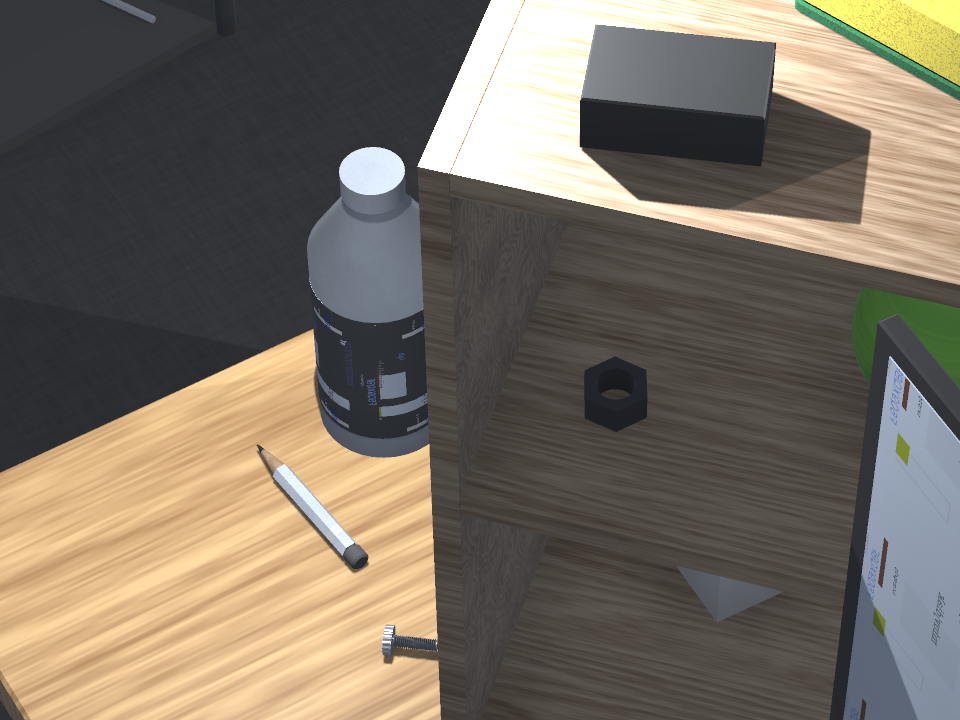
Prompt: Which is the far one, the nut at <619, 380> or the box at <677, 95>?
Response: The nut.

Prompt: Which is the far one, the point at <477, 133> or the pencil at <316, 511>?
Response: The pencil at <316, 511>.

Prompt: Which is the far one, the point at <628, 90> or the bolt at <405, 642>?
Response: The bolt at <405, 642>.

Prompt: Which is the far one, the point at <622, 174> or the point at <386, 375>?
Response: The point at <386, 375>.

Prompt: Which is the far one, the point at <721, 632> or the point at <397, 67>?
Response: The point at <397, 67>.

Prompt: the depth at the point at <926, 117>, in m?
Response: 1.20 m.

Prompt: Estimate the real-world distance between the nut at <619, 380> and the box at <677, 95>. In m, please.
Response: 0.22 m.

